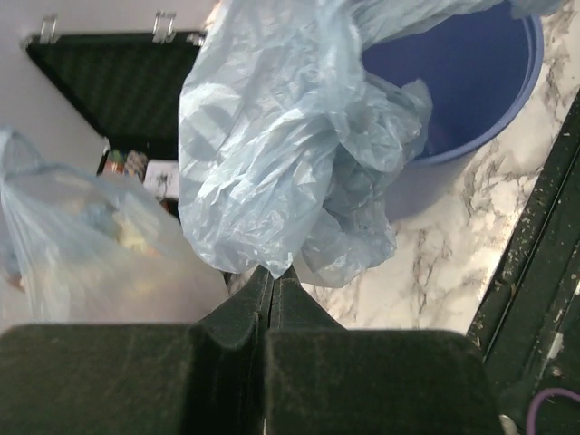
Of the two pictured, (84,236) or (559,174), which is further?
(559,174)

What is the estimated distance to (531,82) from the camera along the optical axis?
289 millimetres

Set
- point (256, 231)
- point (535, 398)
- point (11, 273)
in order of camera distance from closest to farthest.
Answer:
point (256, 231)
point (11, 273)
point (535, 398)

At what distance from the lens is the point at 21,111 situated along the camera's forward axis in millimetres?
544

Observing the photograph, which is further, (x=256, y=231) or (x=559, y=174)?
(x=559, y=174)

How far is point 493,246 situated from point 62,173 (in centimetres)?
54.8

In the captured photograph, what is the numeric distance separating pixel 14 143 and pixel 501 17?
20.14 inches

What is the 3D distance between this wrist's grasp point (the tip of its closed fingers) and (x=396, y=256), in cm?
42.7

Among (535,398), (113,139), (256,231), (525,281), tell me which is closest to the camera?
(256,231)

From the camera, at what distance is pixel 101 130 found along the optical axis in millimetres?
660

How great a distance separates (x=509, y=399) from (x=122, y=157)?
724 mm

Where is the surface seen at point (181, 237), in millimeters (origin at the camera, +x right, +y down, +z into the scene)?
(-128, 19, 410)

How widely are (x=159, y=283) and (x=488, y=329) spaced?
437mm

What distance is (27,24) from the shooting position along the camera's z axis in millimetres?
507

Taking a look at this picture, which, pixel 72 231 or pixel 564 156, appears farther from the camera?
pixel 564 156

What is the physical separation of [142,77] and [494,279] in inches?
23.29

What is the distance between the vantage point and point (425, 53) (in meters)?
0.449

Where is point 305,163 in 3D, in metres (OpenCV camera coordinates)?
(0.005, -0.021, 0.125)

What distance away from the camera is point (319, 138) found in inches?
4.97

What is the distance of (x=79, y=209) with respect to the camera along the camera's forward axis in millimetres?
518

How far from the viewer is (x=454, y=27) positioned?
1.301 ft

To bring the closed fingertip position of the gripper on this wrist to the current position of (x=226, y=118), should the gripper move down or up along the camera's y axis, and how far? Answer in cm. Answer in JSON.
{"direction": "up", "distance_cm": 6.1}

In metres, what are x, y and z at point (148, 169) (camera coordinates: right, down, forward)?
(-0.266, -0.096, 0.651)

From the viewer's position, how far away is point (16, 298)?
1.235 feet

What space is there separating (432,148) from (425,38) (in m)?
0.171

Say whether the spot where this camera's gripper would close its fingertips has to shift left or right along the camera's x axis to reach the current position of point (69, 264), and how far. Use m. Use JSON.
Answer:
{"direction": "left", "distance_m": 0.178}

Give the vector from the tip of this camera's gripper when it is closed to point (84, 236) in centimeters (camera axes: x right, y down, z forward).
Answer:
(-17.1, -0.6, 15.1)
